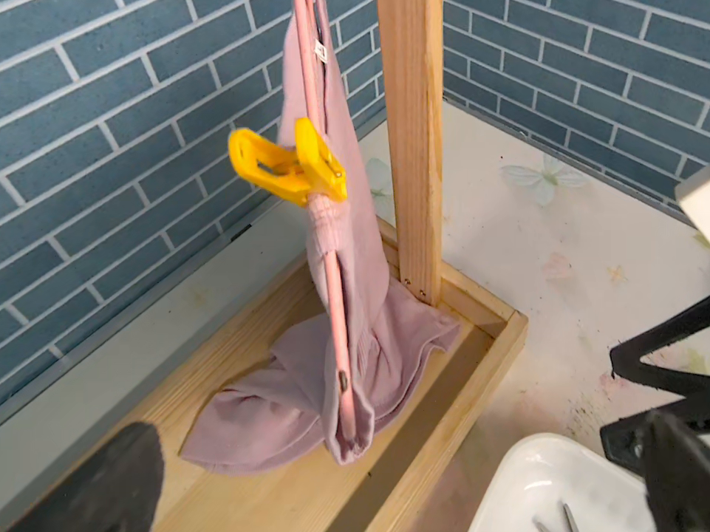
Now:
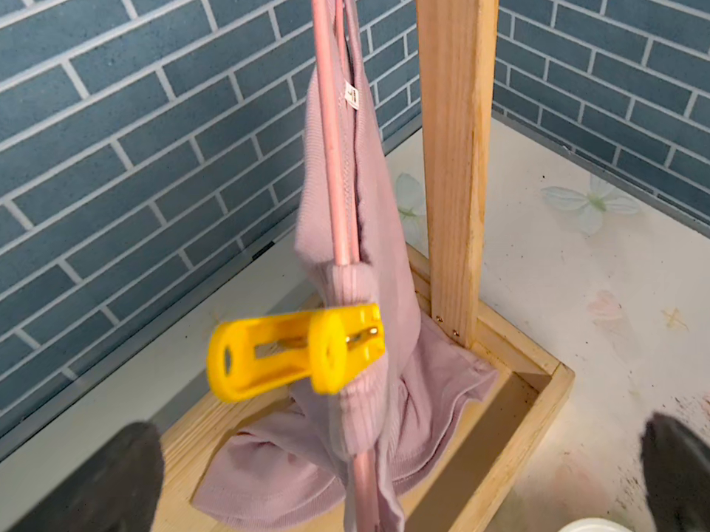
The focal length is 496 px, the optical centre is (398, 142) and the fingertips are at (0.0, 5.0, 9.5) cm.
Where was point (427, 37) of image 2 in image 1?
[385, 9]
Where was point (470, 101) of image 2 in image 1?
[424, 63]
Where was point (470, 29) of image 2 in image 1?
out of view
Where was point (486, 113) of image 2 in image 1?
[436, 72]
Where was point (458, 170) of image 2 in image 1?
[416, 128]
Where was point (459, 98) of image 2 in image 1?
[414, 61]
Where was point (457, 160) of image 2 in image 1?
[415, 119]
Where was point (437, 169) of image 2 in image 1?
[398, 129]
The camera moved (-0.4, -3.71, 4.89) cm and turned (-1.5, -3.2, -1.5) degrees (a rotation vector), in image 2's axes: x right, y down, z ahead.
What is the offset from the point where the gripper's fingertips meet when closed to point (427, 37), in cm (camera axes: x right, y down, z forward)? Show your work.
Match in image 1: (385, 9)
Lens distortion: small, but non-square pixels can throw off triangulation
Depth by eye ≈ 27.6 cm
Right of the camera ≈ 1.6 cm
Down from the camera ≈ -5.5 cm
Offset = (right, down, depth) - fingertips = (1.6, -5.5, 27.6) - (0.0, 5.0, 9.5) = (1.6, -10.5, 18.1) cm
Between the fingers? no
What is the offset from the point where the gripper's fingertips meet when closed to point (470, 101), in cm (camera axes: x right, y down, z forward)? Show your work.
Match in image 1: (424, 63)
Lens distortion: small, but non-square pixels can throw off triangulation
Depth by eye ≈ 28.3 cm
Right of the camera = (x - centre x) · depth / focal length = (470 - 398) · 28.3 / 496 = 4.1 cm
Down from the camera = (y - centre y) · depth / focal length = (101 - 142) · 28.3 / 496 = -2.3 cm
Offset = (right, down, depth) - fingertips = (4.1, -2.3, 28.3) - (0.0, 5.0, 9.5) = (4.1, -7.3, 18.8) cm
Between the fingers? no
